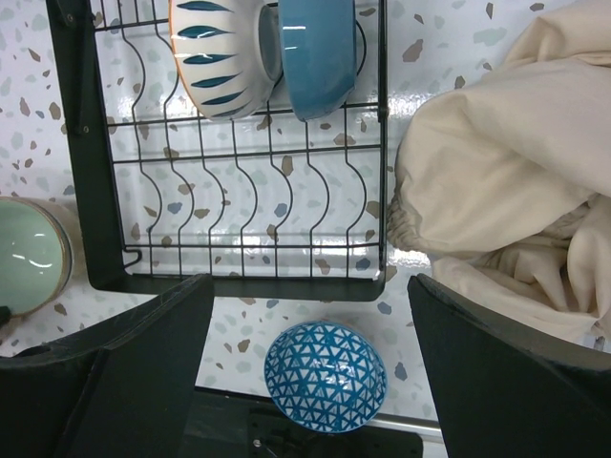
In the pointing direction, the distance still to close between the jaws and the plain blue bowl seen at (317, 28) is seven inches.
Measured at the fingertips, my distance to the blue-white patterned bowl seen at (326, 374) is eleven inches.
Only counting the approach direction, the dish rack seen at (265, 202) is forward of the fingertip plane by eight inches.
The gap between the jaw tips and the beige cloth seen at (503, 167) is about eight inches.
